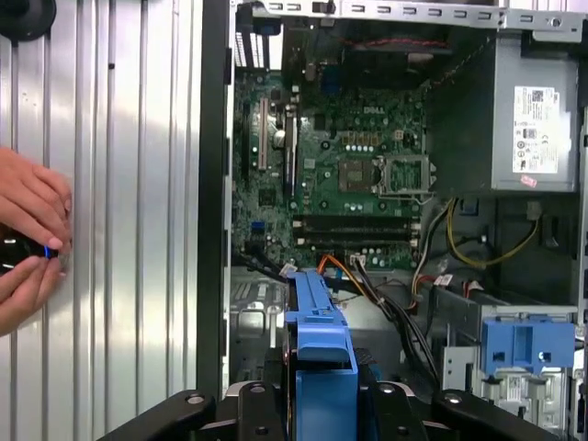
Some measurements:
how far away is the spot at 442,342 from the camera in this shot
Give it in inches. 15.7
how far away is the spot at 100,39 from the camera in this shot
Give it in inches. 18.2
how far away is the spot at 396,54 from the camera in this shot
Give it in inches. 13.1
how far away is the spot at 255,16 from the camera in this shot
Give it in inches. 12.3
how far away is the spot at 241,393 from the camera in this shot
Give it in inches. 4.3
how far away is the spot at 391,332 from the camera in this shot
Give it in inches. 19.3
